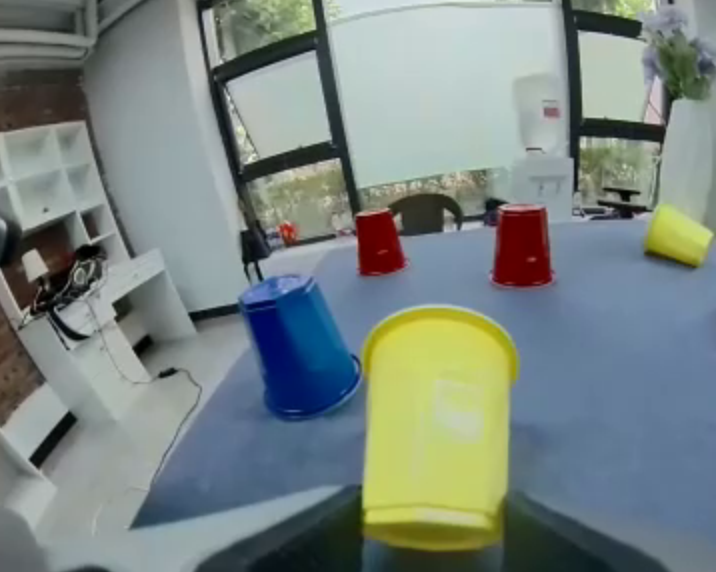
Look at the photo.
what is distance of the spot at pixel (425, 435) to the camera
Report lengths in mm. 88 mm or so.
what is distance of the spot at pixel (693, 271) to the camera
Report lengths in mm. 228 mm or so.
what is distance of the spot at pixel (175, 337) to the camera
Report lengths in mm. 2521 mm or so.
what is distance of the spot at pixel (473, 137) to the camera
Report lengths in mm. 2101 mm or so.
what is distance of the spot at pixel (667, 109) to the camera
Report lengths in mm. 1545 mm or so.
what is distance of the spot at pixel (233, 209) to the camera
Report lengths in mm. 2460 mm or so.
